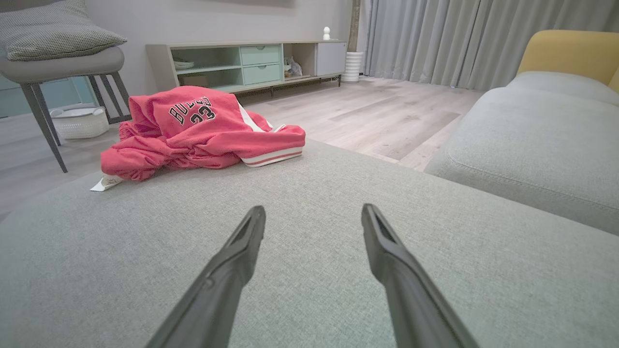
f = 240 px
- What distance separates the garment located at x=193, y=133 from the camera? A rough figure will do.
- 0.33 meters.
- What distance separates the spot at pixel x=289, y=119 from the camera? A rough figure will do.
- 1.81 meters.
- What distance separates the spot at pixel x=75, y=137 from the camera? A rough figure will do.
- 1.45 meters.
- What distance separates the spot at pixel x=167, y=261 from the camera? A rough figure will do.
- 0.21 meters.
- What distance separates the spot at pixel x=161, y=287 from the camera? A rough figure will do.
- 0.19 meters.
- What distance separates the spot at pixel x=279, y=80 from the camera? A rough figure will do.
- 2.24 meters.
